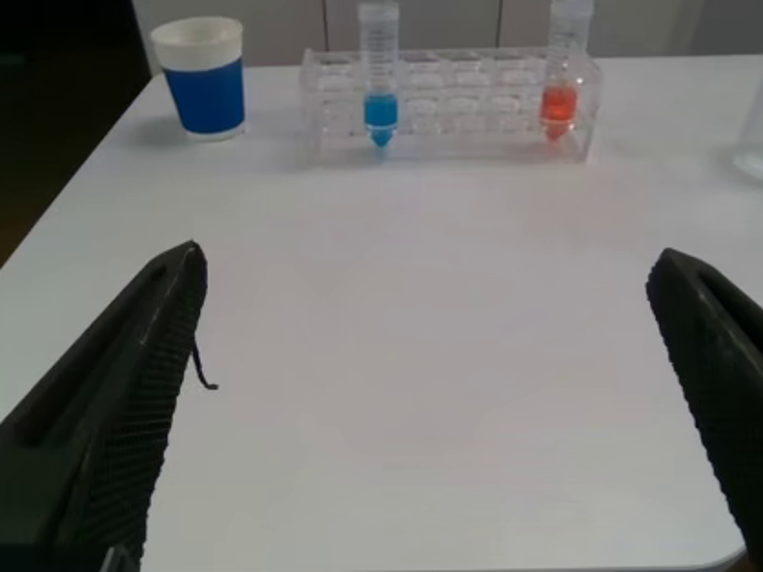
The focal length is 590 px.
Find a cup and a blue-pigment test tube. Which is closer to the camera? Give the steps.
Cup: pixel (197, 40), depth: about 52.7 cm
Blue-pigment test tube: pixel (376, 13), depth: about 44.4 cm
Comparison: 44.4 < 52.7
Answer: blue-pigment test tube
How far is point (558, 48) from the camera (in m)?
0.45
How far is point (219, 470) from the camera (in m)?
0.28
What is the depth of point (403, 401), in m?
0.31
